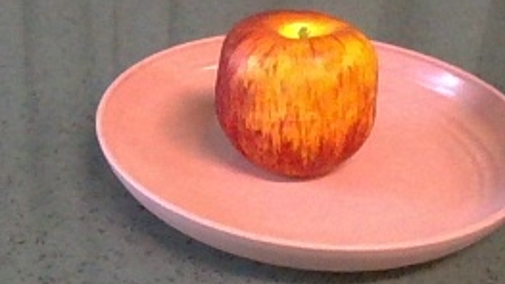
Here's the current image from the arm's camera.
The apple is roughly 6.8 cm across.
